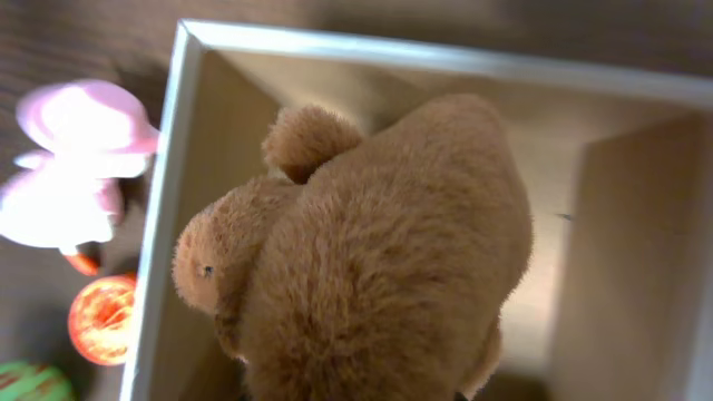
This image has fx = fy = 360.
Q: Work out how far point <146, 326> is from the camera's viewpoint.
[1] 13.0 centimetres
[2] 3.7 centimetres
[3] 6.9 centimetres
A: [1]
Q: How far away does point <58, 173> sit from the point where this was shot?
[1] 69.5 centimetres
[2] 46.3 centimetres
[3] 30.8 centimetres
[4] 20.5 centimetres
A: [4]
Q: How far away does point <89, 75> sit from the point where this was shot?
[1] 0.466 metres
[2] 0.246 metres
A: [2]
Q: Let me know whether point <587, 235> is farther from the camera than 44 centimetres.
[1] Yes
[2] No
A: [2]
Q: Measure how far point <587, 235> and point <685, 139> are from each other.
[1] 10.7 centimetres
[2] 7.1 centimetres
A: [2]
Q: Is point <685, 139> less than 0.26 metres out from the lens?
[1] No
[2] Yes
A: [2]
